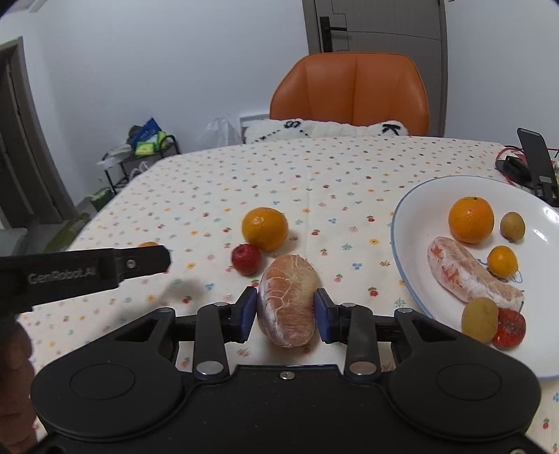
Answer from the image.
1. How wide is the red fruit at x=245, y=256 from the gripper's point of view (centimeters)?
2.3 cm
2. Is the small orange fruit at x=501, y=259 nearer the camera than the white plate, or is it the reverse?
the small orange fruit
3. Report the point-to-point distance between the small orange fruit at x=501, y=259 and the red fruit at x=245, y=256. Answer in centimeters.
19.7 cm
